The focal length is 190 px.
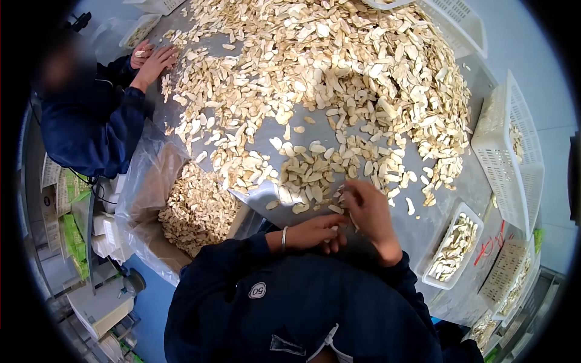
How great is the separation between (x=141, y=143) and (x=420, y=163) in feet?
2.896

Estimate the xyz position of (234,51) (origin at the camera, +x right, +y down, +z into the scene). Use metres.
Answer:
(-0.192, -0.370, 0.419)

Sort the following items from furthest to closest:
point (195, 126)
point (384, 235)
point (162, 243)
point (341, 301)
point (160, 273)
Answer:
1. point (162, 243)
2. point (160, 273)
3. point (195, 126)
4. point (384, 235)
5. point (341, 301)

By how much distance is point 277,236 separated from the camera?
1.135ft

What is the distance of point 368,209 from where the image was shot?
0.321 meters

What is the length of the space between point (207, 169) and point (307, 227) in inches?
10.82

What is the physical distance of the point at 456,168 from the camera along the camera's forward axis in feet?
1.348

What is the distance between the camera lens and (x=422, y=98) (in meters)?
0.335

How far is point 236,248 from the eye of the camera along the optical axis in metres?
0.350

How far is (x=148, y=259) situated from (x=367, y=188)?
773 mm

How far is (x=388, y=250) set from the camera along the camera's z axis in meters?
0.307

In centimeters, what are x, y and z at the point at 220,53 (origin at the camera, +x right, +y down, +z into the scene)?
(-23.8, -37.6, 41.8)

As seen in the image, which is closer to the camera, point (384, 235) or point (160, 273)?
point (384, 235)

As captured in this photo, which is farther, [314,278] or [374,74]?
[374,74]

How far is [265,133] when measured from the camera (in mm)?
408

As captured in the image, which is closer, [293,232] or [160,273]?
[293,232]

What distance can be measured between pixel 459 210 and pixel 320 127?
505 millimetres

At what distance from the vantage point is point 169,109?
0.408 meters

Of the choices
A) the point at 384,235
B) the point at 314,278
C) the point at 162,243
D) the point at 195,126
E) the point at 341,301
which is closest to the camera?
the point at 341,301

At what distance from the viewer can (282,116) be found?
40.2 cm

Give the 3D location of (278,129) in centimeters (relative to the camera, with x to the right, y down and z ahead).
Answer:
(-4.9, -11.3, 40.8)

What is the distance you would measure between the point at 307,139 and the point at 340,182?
4.80 inches

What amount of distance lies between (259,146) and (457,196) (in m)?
0.596
